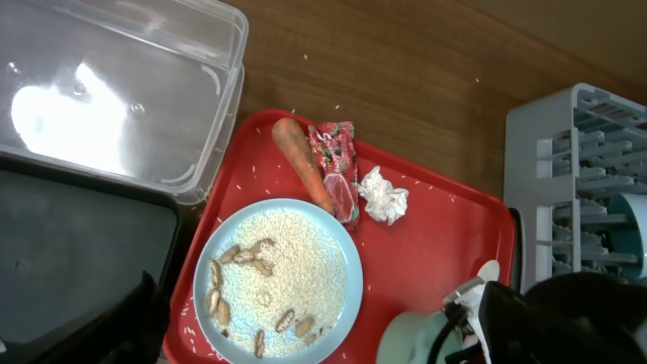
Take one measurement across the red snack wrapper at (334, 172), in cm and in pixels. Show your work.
Real size ≈ 11.8 cm
Edges: (330, 123), (339, 219)
Size in pixels = √((339 − 330)² + (219 − 123)²) = 96 px
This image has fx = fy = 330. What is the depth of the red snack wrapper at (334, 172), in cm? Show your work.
Distance from the camera = focal length × real size / size in pixels = 330 × 11.8 / 96 = 40.6 cm
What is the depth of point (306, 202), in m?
0.376
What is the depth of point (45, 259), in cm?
30.9
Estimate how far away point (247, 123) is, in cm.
38.1
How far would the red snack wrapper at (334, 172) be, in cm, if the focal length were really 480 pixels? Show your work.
Distance from the camera = focal length × real size / size in pixels = 480 × 11.8 / 96 = 59.0 cm
